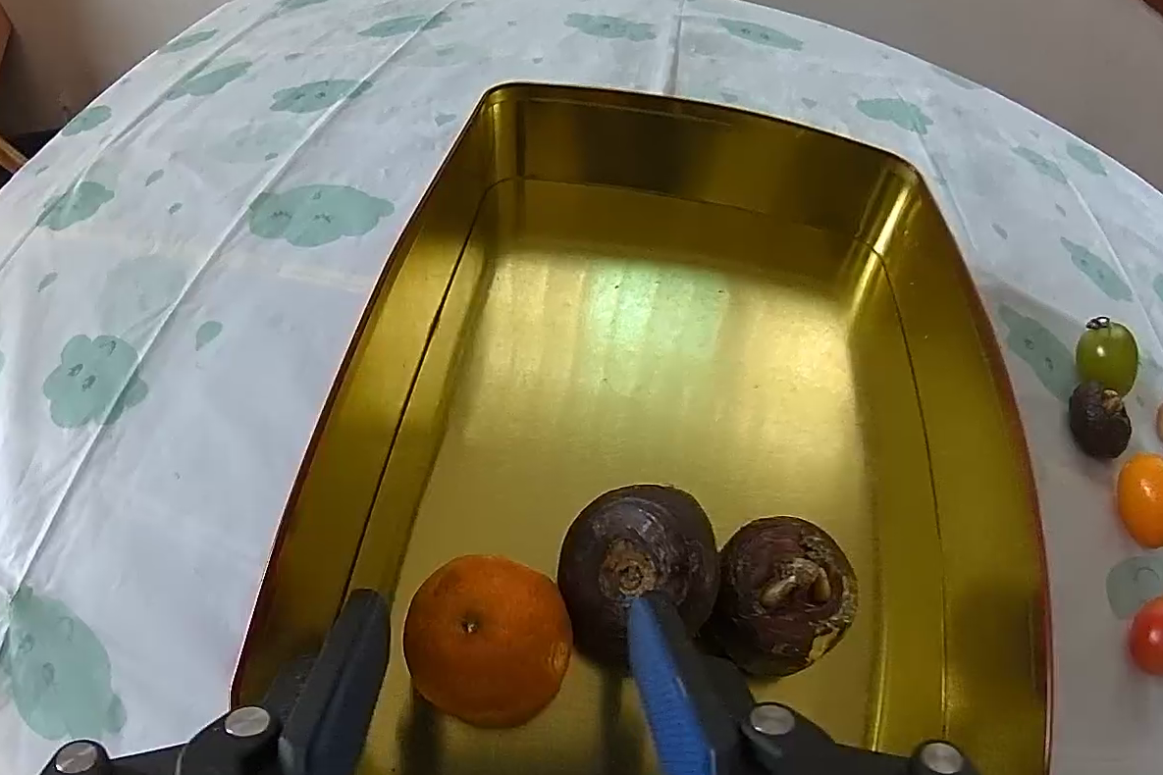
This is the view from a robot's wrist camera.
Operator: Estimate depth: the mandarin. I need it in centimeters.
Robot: 11.9 cm
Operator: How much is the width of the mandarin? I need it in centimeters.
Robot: 3.7 cm
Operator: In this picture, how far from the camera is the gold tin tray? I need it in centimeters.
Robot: 13.9 cm
